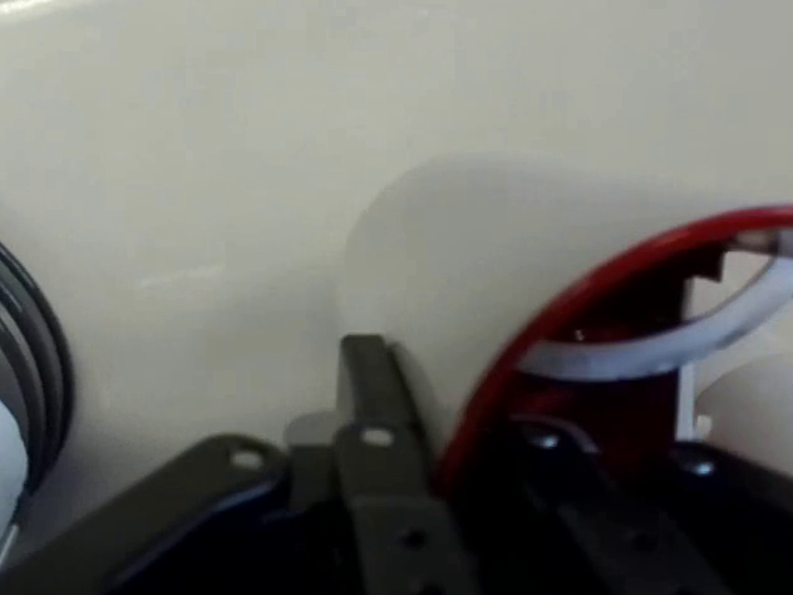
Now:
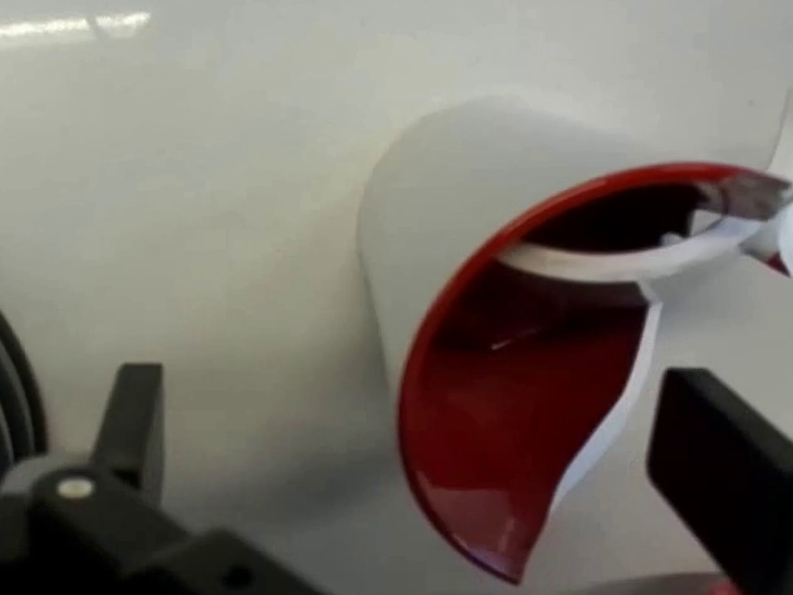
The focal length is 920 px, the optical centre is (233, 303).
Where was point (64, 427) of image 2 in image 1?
[82, 341]
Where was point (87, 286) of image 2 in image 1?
[76, 227]
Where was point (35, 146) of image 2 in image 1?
[14, 121]
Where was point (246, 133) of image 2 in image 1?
[175, 87]
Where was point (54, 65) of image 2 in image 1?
[15, 55]
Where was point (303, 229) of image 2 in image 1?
[237, 159]
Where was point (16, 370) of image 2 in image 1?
[34, 300]
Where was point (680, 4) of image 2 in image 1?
out of view
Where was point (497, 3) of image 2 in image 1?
out of view
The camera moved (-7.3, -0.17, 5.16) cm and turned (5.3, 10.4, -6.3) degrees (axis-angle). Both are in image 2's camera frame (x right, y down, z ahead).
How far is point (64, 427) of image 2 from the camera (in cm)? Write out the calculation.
Same point in image 1: (82, 341)
Lens distortion: small
Corrected for the turn = (82, 341) rotated by (-5.3, -10.4, 6.3) degrees = (-107, 403)
Shift in x = -107 - 64 = -171 px
Pixels from centre = -107 - 233 = -340 px
Depth = (focal length × move right - pixels from centre × move ahead) / shift = (920 × (-7.3) - (-340) × 5.16) / (-171) = (-6716 - (-1754.4)) / (-171) = -4961.6 / (-171) = 29.0 cm
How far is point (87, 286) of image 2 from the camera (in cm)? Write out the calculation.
Same point in image 1: (76, 227)
Lens distortion: small
Corrected for the turn = (76, 227) rotated by (-5.3, -10.4, 6.3) degrees = (-97, 284)
Shift in x = -97 - 87 = -184 px
Pixels from centre = -97 - 233 = -330 px
Depth = (focal length × move right - pixels from centre × move ahead) / shift = (920 × (-7.3) - (-330) × 5.16) / (-184) = (-6716 - (-1702.8)) / (-184) = -5013.2 / (-184) = 27.2 cm
